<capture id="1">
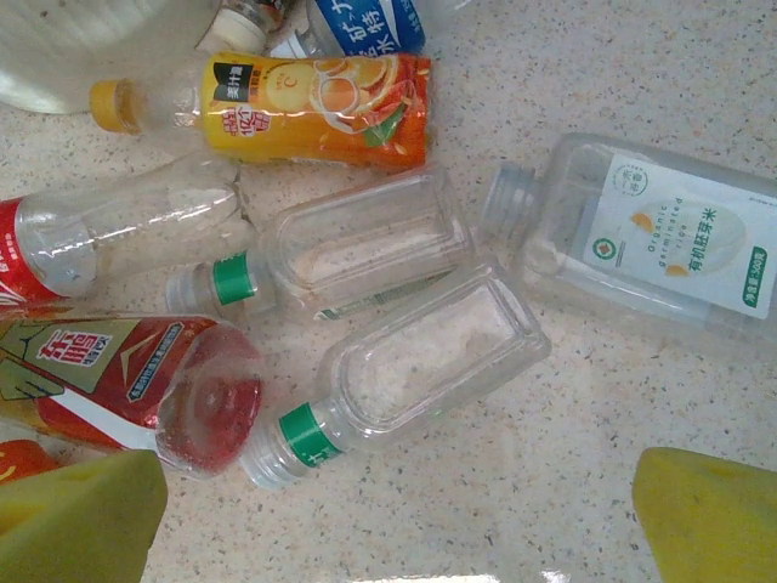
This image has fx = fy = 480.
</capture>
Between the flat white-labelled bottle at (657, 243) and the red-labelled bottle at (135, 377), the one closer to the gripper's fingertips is the red-labelled bottle.
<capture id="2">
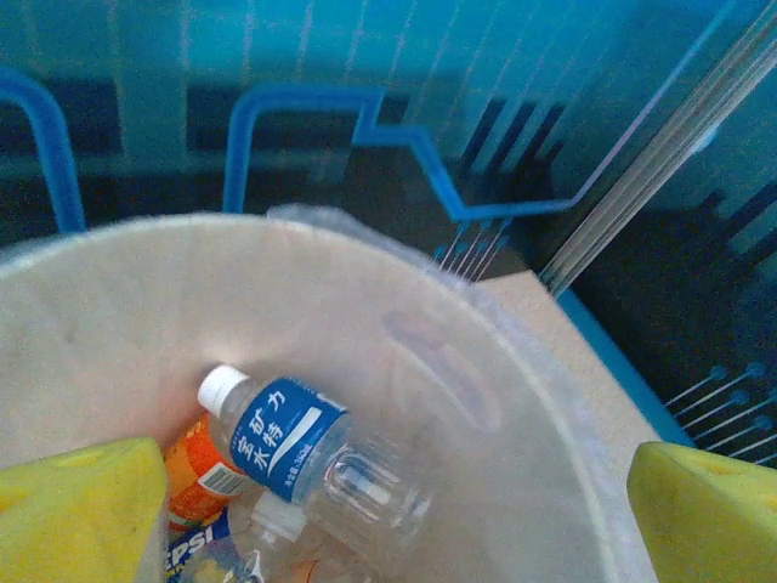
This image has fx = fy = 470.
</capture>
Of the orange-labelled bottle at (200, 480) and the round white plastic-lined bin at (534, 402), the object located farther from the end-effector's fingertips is the orange-labelled bottle.
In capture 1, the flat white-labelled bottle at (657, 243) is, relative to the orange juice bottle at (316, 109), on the right.
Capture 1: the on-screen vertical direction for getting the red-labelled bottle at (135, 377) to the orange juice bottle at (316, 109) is up
